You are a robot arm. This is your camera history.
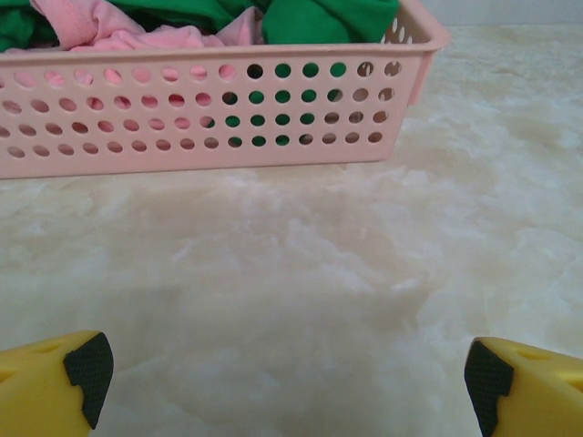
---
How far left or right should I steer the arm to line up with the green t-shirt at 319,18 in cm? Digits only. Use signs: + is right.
+1.8
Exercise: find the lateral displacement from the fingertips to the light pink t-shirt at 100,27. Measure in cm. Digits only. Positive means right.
-12.0
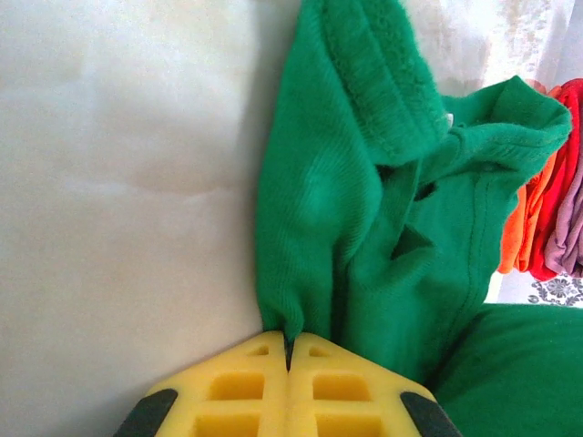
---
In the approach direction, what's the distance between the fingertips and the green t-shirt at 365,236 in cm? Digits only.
0.9
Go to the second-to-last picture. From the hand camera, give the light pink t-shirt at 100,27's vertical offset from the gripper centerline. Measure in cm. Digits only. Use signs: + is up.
+8.4
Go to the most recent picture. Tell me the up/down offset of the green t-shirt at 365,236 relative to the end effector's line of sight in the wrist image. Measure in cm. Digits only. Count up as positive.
+3.0
